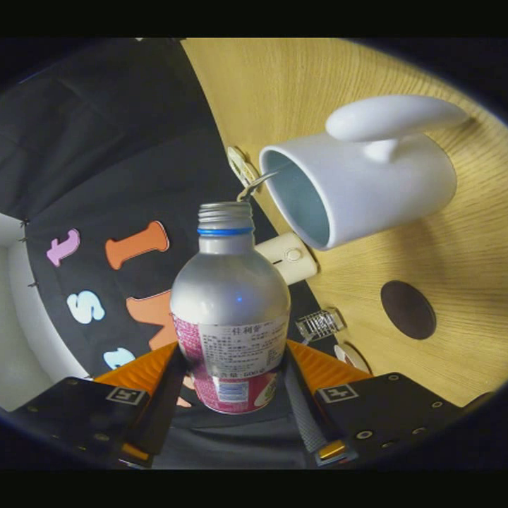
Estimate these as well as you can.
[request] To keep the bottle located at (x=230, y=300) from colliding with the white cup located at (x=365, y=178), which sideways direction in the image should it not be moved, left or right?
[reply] right
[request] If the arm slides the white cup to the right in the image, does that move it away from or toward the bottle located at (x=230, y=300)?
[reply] away from
